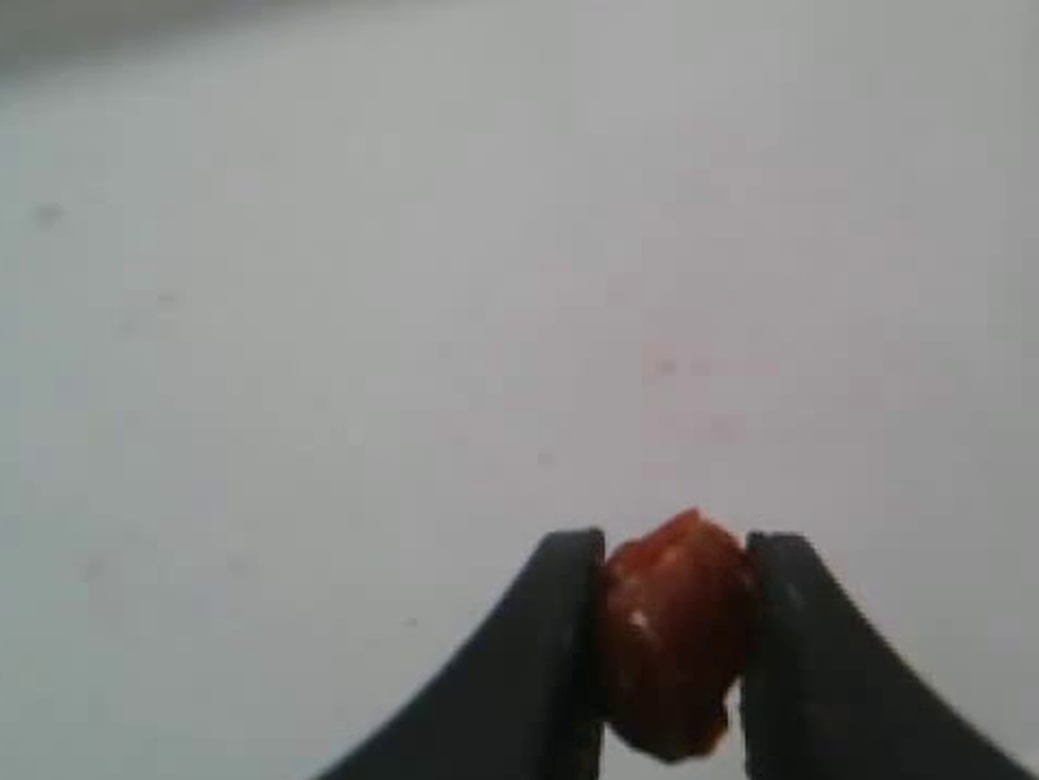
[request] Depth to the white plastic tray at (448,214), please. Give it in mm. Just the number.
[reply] 177
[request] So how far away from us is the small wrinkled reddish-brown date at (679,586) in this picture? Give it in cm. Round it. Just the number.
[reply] 11
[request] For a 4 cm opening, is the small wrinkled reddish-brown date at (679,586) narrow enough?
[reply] yes
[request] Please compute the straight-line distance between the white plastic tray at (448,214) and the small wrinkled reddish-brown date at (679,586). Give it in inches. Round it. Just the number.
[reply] 4
